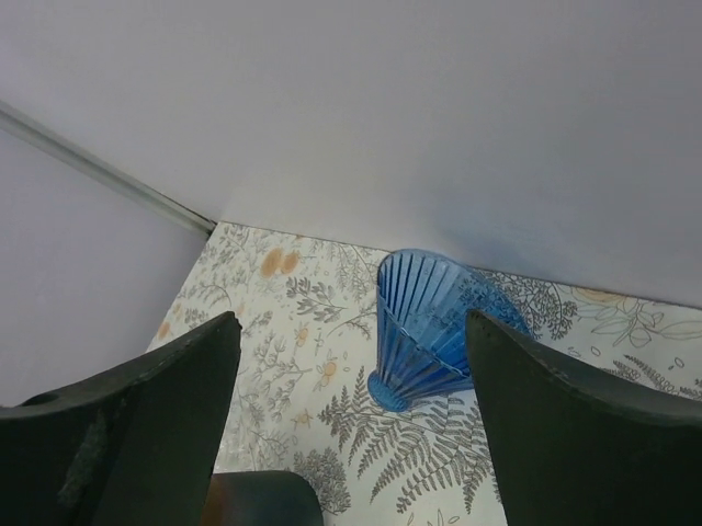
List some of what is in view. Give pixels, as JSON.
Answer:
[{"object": "blue glass cup", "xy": [432, 329]}]

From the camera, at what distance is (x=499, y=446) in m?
0.12

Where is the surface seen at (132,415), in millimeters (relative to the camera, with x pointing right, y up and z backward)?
(-41, -27, -78)

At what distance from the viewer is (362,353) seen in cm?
32.9

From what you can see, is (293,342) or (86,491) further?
(293,342)

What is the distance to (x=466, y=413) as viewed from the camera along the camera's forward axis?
0.809 ft

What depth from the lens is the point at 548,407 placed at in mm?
85

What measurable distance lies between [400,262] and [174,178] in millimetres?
374

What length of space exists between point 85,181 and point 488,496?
688 mm

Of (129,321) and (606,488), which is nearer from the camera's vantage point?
(606,488)

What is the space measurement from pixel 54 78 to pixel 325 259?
0.893 feet

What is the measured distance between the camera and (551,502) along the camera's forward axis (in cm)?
8.5

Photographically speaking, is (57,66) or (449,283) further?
(57,66)

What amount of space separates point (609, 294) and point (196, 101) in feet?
0.82

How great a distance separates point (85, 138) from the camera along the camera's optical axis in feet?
1.76

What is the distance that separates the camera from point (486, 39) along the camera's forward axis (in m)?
0.11

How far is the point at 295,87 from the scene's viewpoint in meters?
0.18

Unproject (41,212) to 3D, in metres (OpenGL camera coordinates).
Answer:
(-0.459, 0.081, -0.620)
